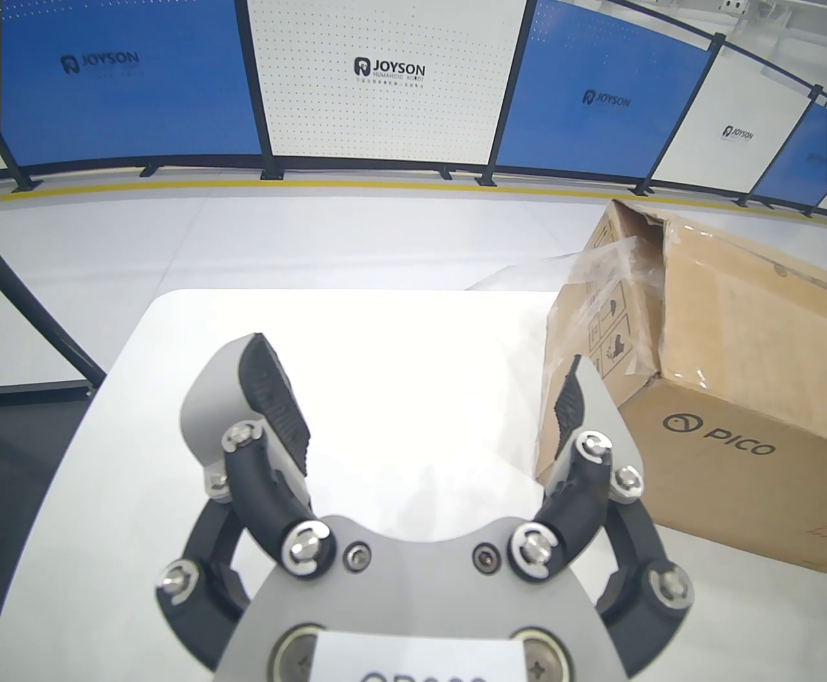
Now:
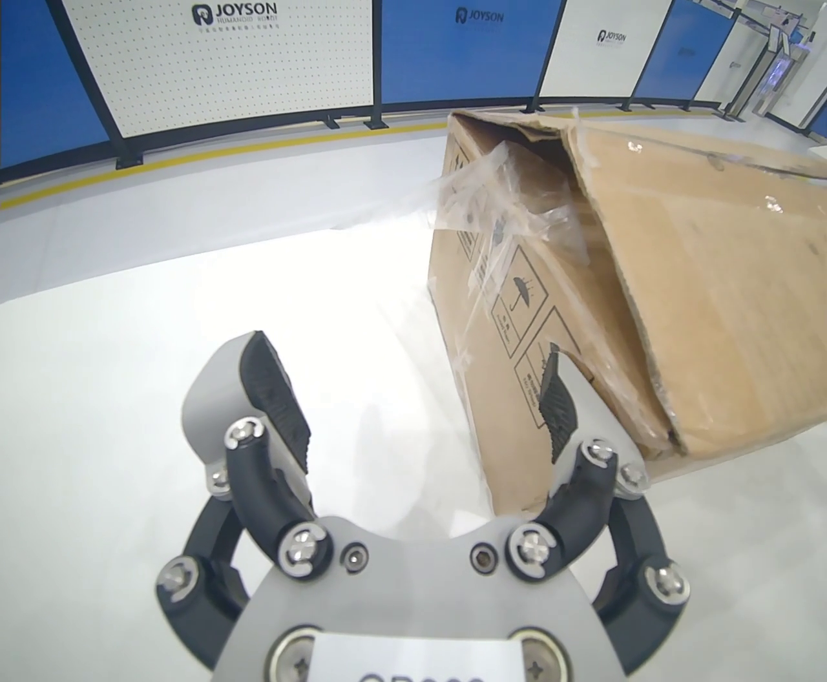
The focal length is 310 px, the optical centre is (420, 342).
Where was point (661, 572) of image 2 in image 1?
on the gripper
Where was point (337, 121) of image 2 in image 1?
[451, 174]
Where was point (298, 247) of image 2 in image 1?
[423, 301]
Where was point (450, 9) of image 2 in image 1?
[580, 89]
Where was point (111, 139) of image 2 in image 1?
[263, 154]
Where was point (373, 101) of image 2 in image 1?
[488, 162]
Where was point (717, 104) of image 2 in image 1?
out of view
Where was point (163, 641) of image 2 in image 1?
hidden
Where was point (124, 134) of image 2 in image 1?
[274, 152]
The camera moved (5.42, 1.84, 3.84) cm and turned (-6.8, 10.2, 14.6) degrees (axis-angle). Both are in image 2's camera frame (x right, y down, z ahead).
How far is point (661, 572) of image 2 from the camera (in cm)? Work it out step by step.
In image 1: it moves with the camera, so can't triangulate
Estimated depth ≈ 6.6 cm
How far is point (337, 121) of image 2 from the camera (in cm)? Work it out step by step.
In image 1: (451, 174)
Lens distortion: small
Corrected for the turn = (451, 174) rotated by (6.8, -10.2, -14.6) degrees = (344, 126)
Shift in x = 344 − 337 = 7 px, too small to triangulate
Estimated depth ≈ 197.6 cm
